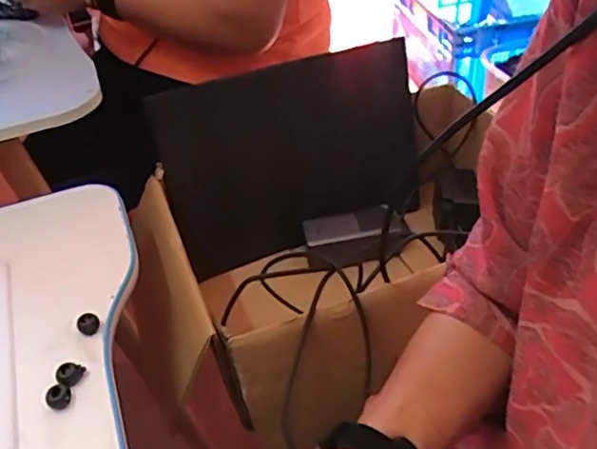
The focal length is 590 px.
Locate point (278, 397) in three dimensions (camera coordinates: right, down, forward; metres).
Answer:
(-0.019, 0.160, 0.552)

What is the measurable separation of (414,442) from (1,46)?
2.402 feet

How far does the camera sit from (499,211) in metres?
0.380

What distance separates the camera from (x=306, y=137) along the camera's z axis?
2.553ft

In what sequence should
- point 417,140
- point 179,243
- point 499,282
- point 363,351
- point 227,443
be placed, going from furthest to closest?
1. point 227,443
2. point 417,140
3. point 179,243
4. point 363,351
5. point 499,282

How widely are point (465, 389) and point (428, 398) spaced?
0.090 ft

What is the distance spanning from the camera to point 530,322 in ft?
1.080

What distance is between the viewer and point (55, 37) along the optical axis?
0.833 meters

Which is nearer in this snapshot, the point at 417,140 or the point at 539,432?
the point at 539,432

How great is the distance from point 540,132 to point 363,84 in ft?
1.567

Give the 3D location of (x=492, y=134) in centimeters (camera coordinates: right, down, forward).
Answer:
(12.4, -5.7, 37.7)

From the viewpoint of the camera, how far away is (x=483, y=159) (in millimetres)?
380

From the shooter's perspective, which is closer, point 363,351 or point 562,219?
point 562,219

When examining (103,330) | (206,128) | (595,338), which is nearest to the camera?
(595,338)

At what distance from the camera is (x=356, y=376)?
0.536 meters

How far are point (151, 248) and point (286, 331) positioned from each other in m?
0.198

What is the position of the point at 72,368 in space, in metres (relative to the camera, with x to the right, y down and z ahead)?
(-0.173, 0.111, 0.456)

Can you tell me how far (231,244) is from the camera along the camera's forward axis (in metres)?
0.798

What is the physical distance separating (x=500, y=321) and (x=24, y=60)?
0.667m

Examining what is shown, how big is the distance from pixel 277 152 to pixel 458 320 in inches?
16.83

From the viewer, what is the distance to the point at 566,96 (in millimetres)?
263

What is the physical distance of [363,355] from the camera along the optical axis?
0.544 m

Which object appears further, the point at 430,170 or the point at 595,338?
the point at 430,170
